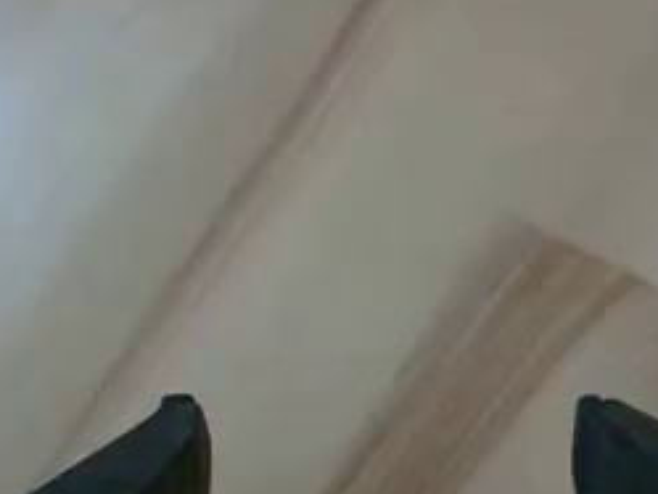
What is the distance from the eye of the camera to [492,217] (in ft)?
0.624

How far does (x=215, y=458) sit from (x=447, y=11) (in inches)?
4.74

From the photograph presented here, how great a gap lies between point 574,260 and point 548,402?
32 mm

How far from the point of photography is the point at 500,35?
0.208 m

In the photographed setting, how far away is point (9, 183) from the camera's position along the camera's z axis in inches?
8.60

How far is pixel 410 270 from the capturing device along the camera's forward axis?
0.189m

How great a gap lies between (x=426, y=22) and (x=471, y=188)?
0.047 m

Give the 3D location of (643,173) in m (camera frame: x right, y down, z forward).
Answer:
(0.068, -0.016, 0.188)

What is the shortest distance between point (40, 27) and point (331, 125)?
0.298 feet

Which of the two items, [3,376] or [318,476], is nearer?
[318,476]

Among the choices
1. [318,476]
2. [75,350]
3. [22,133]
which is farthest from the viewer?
[22,133]

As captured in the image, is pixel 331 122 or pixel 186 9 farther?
pixel 186 9

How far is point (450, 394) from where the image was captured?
0.580 ft

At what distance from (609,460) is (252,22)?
6.34 inches

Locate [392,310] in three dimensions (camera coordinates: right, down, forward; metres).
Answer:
(0.014, 0.014, 0.186)

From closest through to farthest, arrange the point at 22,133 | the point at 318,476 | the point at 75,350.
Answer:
1. the point at 318,476
2. the point at 75,350
3. the point at 22,133

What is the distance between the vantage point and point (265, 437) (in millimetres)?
181

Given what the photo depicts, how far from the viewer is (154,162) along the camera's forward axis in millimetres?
213

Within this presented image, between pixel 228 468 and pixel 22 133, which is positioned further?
pixel 22 133

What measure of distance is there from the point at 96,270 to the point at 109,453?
123mm

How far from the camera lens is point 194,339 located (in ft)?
0.631

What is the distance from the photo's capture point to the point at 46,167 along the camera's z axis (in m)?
0.218

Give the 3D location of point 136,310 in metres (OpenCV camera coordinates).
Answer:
(-0.045, 0.015, 0.198)
